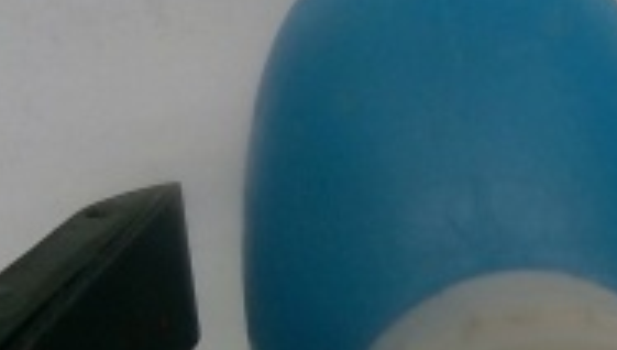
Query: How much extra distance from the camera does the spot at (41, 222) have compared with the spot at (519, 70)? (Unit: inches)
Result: 7.6
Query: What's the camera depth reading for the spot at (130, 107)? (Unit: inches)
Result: 9.4
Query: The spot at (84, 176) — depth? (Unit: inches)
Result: 9.6
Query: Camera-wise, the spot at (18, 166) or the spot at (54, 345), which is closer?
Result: spot at (54, 345)
